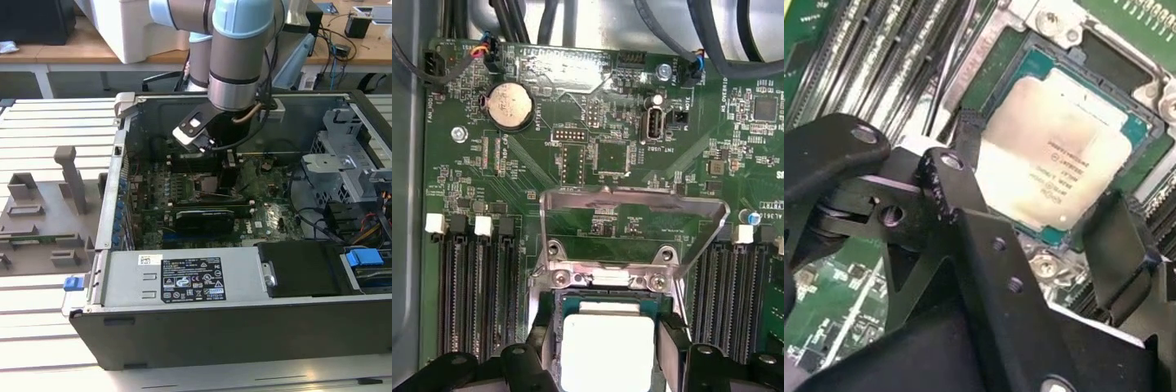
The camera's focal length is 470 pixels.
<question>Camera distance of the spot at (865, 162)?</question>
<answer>About 10.2 centimeters.</answer>
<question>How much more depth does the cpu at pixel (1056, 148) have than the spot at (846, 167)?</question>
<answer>About 4.8 centimeters.</answer>
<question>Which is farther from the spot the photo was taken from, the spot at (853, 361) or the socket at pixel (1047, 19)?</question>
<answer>The socket at pixel (1047, 19).</answer>
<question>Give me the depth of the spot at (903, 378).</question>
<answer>About 6.4 centimeters.</answer>
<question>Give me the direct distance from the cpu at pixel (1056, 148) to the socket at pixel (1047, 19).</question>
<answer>About 3.8 centimeters.</answer>
